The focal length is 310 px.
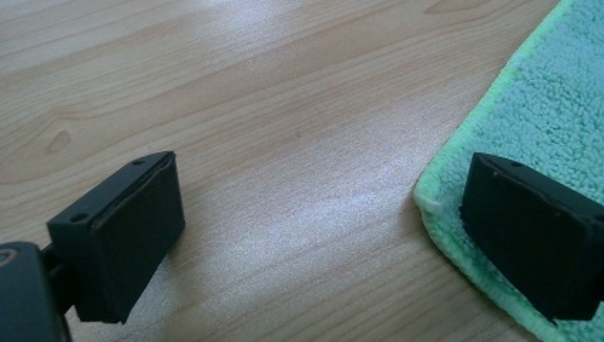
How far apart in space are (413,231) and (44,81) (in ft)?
0.48

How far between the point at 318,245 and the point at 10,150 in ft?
0.36

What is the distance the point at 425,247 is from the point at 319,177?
1.56 inches

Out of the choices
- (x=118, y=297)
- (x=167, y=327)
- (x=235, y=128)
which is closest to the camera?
(x=118, y=297)

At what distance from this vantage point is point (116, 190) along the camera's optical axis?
66mm

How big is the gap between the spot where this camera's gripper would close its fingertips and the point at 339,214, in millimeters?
22

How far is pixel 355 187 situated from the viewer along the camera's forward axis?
0.339ft

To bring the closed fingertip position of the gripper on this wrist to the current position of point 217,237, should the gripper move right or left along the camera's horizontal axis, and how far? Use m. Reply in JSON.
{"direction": "left", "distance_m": 0.031}

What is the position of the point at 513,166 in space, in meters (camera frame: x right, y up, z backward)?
(0.053, 0.001, -0.078)

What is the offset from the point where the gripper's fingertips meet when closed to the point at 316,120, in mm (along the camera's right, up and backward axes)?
(1, 14, -6)

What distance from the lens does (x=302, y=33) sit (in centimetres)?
13.1

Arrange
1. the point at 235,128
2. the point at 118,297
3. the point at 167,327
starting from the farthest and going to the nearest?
1. the point at 235,128
2. the point at 167,327
3. the point at 118,297

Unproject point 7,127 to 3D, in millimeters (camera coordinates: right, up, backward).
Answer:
(-105, 16, -110)

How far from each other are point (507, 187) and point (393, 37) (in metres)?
0.08

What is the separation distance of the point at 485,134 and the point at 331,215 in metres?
0.06

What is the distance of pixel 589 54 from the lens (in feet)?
0.38

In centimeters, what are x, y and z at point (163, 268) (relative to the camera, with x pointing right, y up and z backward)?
(-4.1, -2.9, -9.2)

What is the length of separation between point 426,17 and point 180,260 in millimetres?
139

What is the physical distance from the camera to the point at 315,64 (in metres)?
0.12

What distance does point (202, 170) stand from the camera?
105 mm

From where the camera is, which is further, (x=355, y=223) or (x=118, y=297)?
(x=355, y=223)

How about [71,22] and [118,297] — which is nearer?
[118,297]

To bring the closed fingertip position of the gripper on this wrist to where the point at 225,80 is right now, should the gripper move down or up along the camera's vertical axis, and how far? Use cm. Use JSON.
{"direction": "up", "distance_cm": 3.1}

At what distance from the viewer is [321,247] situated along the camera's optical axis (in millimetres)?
95

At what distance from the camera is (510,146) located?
9.9 centimetres

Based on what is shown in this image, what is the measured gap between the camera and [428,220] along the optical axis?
9.0 centimetres

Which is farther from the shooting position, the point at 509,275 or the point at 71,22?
the point at 71,22
